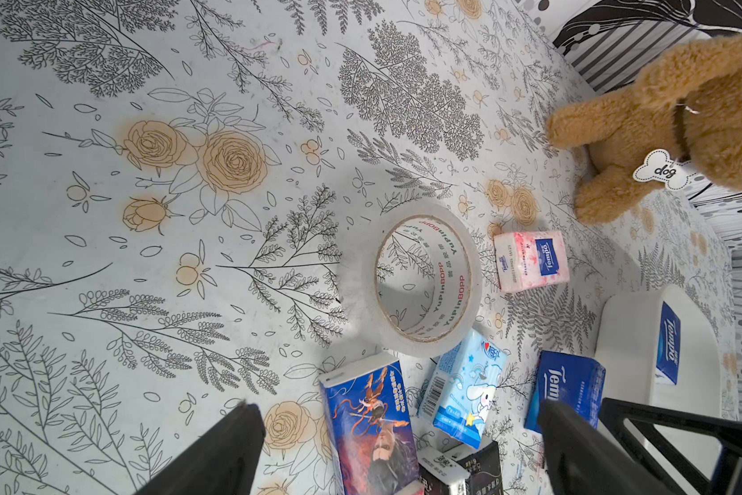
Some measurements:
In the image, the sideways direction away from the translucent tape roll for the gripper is left.
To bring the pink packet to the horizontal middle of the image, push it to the left.
